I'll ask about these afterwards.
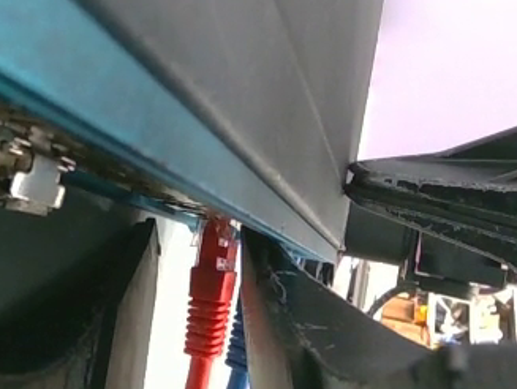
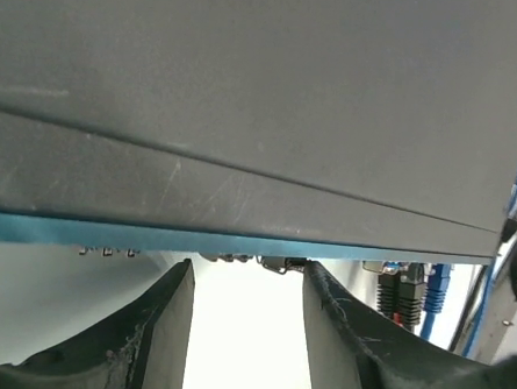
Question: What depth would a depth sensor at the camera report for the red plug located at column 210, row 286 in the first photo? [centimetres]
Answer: 15.2 centimeters

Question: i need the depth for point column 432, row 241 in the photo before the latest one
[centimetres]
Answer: 50.9 centimeters

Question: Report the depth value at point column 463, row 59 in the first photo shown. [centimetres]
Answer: 75.7 centimeters

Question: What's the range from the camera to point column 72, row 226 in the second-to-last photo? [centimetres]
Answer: 12.0 centimeters

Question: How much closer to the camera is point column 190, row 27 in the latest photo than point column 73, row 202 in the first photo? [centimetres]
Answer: 2.8 centimeters

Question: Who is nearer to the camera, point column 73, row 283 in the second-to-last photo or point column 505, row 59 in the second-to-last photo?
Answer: point column 73, row 283 in the second-to-last photo

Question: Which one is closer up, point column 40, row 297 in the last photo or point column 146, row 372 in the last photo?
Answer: point column 146, row 372 in the last photo

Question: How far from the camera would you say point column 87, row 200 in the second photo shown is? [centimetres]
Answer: 8.2 centimeters

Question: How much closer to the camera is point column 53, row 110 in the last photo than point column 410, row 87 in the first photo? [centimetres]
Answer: 72.2 centimeters

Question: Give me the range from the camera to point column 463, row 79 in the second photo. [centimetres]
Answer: 19.5 centimeters

